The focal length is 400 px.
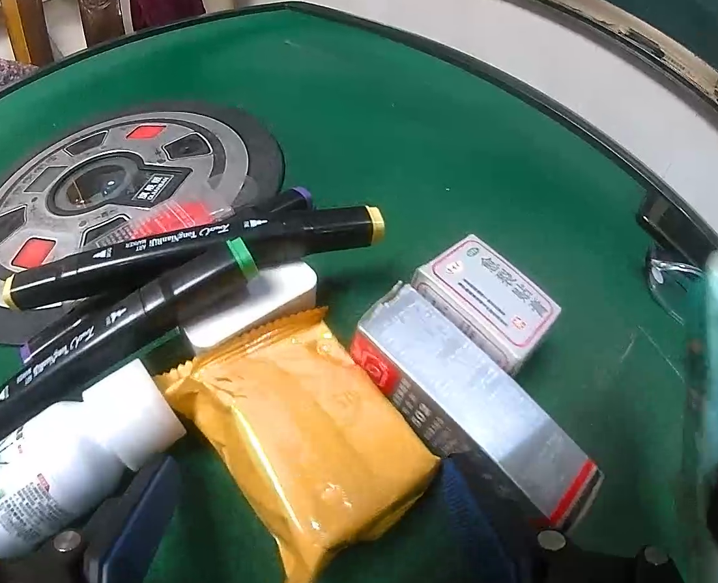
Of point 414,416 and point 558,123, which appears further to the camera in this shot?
point 558,123

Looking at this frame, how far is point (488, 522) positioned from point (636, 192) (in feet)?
1.12

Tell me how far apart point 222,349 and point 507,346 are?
90 millimetres

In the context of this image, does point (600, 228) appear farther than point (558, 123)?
No

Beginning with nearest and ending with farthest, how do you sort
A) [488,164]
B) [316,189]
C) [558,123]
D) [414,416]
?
1. [414,416]
2. [316,189]
3. [488,164]
4. [558,123]

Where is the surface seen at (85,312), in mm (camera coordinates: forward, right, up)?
(120, -98, -5)

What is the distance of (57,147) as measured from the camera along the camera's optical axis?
0.23 meters

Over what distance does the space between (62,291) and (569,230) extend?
265mm

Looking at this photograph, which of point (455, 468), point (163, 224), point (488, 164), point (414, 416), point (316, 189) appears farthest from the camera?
point (488, 164)

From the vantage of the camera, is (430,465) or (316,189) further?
(316,189)

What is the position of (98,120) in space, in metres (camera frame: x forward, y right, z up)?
(0.258, -0.206, 0.152)

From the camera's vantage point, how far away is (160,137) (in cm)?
23.7

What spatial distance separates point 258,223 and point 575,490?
5.34 inches

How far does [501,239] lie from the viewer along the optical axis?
0.675 ft

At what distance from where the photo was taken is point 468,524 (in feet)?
0.27

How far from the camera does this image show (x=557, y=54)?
1.359 ft

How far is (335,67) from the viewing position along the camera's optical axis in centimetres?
35.1

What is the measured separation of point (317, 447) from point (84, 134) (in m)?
0.30

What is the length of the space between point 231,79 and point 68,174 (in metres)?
0.17

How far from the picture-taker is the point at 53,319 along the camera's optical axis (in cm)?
13.8

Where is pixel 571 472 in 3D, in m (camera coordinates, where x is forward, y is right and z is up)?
(0.101, 0.067, -0.052)

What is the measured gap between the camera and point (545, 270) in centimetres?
19.6

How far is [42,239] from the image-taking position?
6.61 inches
